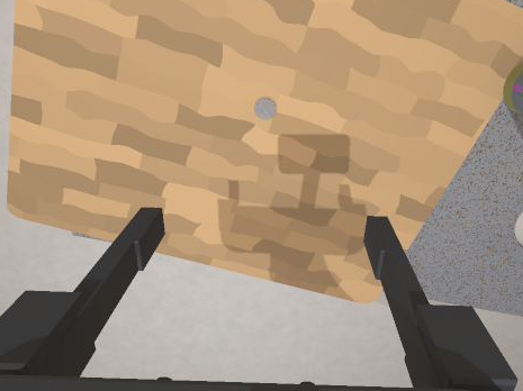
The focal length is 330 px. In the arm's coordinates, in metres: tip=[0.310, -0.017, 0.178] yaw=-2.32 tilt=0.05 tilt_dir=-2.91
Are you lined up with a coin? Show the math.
Coin: pixel (264, 109)
Spot straight below the gripper: (272, 106)
Offset right in the picture ≈ -0.008 m
Offset up in the picture ≈ -0.003 m
Picture right, in the arm's axes = (cos(yaw), sin(yaw)) = (cos(-2.32), sin(-2.32)) = (-0.681, -0.732)
Picture up, in the arm's axes = (-sin(yaw), cos(yaw)) = (0.732, -0.681)
Move = offset right × picture right + offset up × picture up = -0.008 × (-0.681, -0.732) + (-0.003) × (0.732, -0.681) = (0.003, 0.008) m
Goal = tip + move = (0.310, -0.017) + (0.003, 0.008) = (0.313, -0.009) m
Distance to move = √(0.003² + 0.008²) = 0.009 m
Lined up (within 0.02 m)? 0.009 < 0.02, so yes
